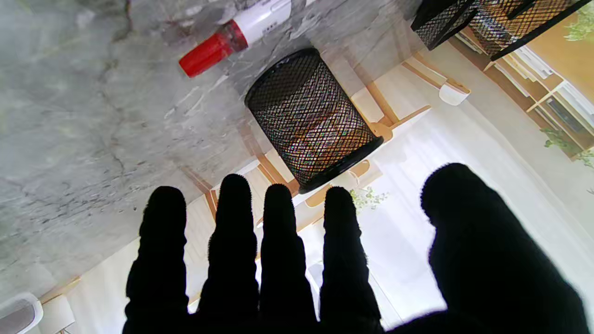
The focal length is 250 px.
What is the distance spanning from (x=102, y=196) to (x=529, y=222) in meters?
0.62

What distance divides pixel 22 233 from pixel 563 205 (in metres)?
0.72

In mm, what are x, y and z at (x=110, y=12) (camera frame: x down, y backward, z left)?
(-54, -86, 62)

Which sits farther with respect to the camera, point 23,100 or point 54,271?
point 54,271

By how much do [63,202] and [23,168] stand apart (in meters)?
0.07

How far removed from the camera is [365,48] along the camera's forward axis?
0.29 metres

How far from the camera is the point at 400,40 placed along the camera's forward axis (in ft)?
1.19

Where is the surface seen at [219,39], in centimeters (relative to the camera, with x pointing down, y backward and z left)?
(-6.2, -12.0, 3.4)

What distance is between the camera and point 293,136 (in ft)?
0.70

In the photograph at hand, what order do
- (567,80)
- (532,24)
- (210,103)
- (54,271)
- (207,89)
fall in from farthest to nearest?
(567,80)
(54,271)
(532,24)
(210,103)
(207,89)

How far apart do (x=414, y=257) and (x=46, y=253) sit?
515mm

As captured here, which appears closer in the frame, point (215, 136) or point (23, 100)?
point (23, 100)

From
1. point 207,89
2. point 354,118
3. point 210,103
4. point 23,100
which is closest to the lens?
point 23,100

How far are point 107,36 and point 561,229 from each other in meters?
0.65

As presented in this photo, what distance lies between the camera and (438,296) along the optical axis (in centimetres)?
42.3

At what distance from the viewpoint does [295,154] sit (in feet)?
0.70

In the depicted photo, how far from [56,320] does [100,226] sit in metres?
0.40

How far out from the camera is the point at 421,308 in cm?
42.6

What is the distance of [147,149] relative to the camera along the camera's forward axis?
195mm

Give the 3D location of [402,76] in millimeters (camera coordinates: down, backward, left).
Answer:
(-192, -526, -233)

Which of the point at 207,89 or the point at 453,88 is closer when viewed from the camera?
the point at 207,89

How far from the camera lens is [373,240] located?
46.1 centimetres

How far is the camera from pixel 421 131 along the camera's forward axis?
0.49 metres
